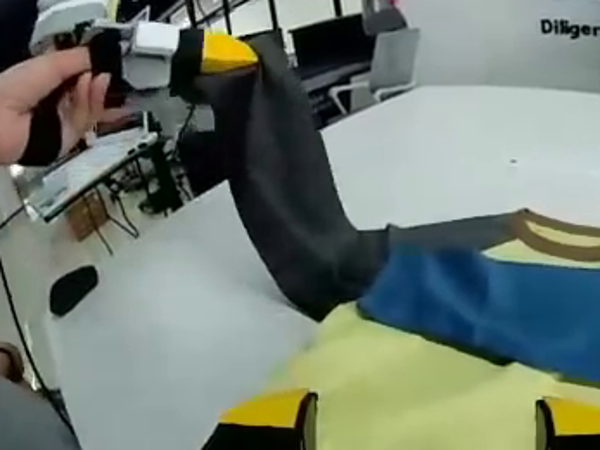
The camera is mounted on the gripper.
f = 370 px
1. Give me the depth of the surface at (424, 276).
~28 cm
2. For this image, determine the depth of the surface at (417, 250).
~32 cm
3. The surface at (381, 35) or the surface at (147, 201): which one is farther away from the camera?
The surface at (147, 201)
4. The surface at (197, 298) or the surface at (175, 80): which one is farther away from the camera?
The surface at (197, 298)
